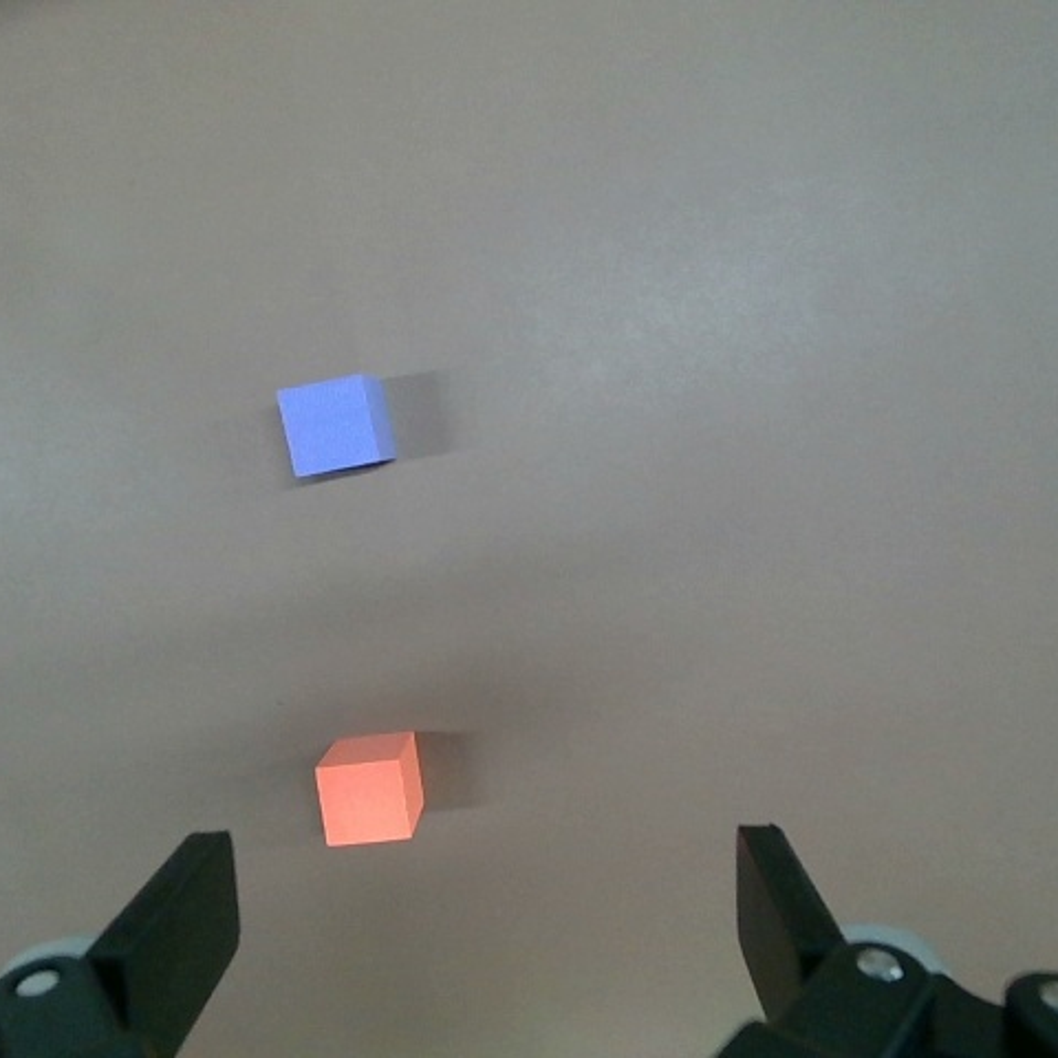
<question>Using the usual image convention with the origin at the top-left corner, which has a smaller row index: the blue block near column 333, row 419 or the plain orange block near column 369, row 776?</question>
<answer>the blue block</answer>
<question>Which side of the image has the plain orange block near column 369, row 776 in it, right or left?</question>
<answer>left</answer>
